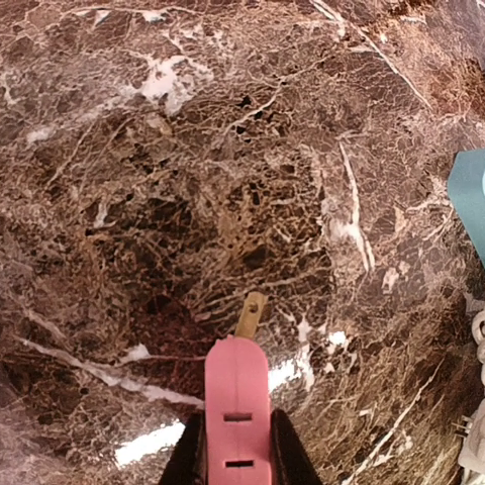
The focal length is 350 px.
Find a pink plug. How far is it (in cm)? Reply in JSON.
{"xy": [237, 404], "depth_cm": 8.1}
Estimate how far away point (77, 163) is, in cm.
12.0
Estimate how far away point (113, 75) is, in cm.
12.4
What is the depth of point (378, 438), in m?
0.192
